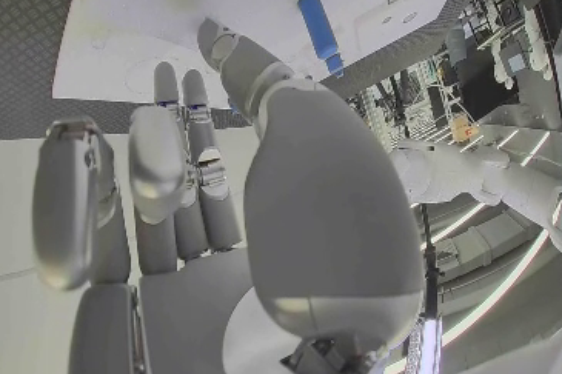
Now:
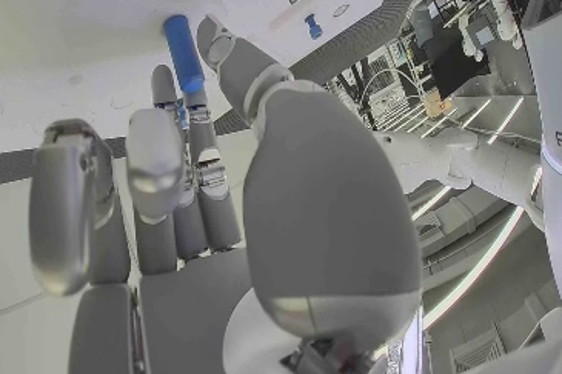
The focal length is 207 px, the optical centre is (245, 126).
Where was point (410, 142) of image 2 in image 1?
[449, 153]
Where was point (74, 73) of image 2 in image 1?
[198, 19]
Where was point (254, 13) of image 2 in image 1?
[353, 6]
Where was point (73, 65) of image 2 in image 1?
[202, 10]
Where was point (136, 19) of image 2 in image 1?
out of view
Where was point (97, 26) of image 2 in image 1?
out of view
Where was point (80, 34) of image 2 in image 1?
out of view
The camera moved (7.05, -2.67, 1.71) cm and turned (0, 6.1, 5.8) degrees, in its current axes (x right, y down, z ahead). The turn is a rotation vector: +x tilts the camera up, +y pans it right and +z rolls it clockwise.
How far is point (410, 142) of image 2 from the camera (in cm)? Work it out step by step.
Same point in image 1: (449, 153)
Lens distortion: too large to triangulate
Depth ≈ 35.2 cm
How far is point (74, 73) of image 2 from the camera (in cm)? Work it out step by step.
Same point in image 1: (198, 19)
Lens distortion: too large to triangulate
Depth ≈ 12.0 cm
